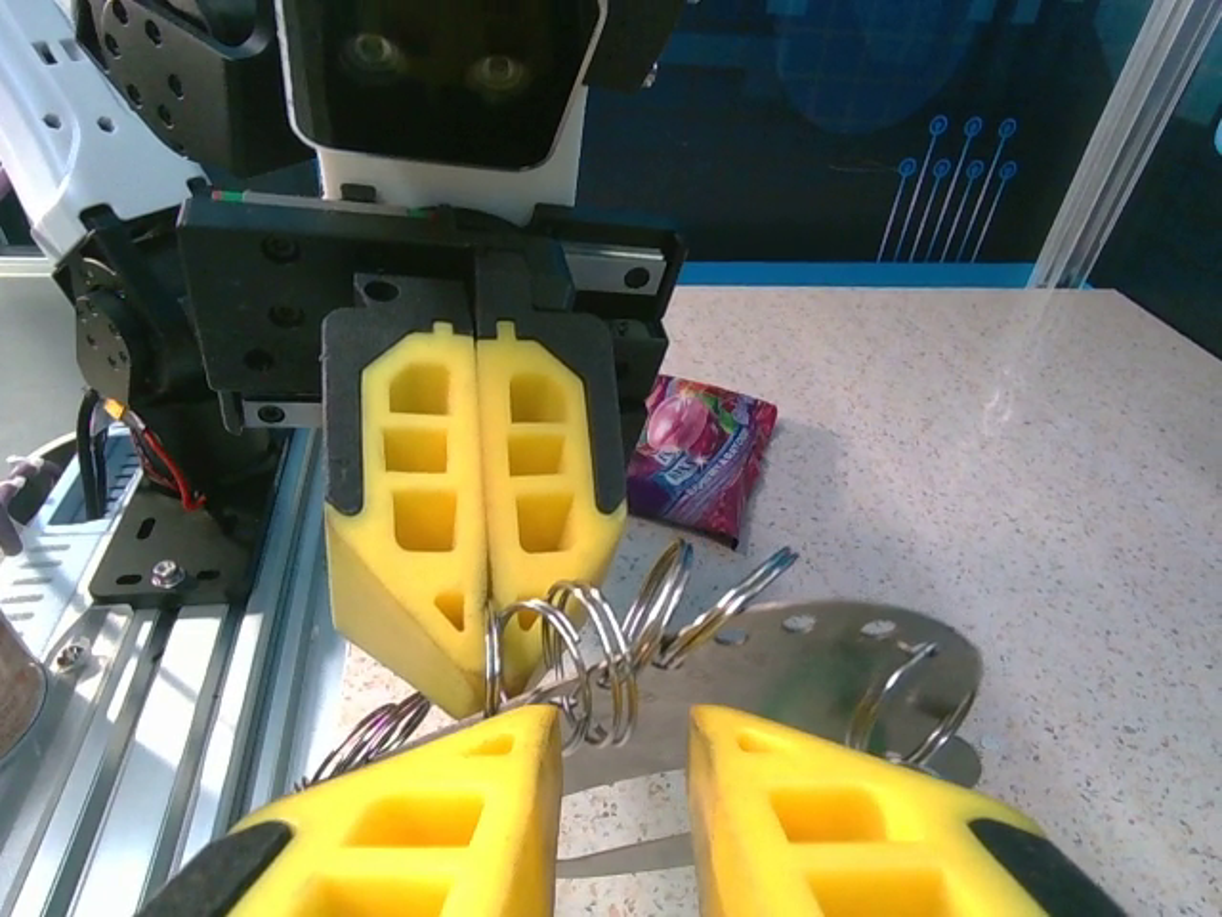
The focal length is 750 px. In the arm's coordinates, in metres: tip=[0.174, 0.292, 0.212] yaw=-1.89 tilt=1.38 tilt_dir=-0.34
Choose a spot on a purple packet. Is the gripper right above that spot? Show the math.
Purple packet: pixel (703, 451)
Spot straight below the gripper: below the image
Error right in the image ≈ 0.065 m
Error up in the image ≈ 0.302 m
Image right, in the arm's axes = (cos(yaw), sin(yaw)) = (cos(-1.89), sin(-1.89)) = (-0.314, -0.949)
Image up, in the arm's axes = (-sin(yaw), cos(yaw)) = (0.949, -0.314)
Move = error right × image right + error up × image up = 0.065 × (-0.314, -0.949) + 0.302 × (0.949, -0.314) = (0.266, -0.157) m
New position = tip + move = (0.174, 0.292) + (0.266, -0.157) = (0.440, 0.135) m
Length of the move = √(0.266² + (-0.157)²) = 0.309 m
Lined up (within 0.02 m)? 0.309 ≥ 0.02, so no
